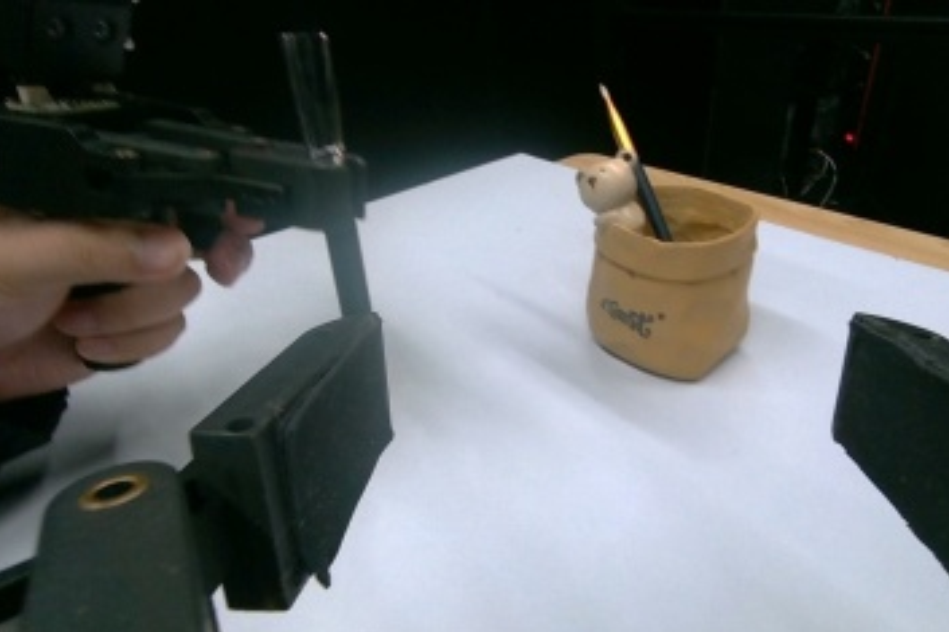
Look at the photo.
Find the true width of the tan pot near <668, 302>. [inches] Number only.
2.9
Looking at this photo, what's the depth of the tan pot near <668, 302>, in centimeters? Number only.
27.0
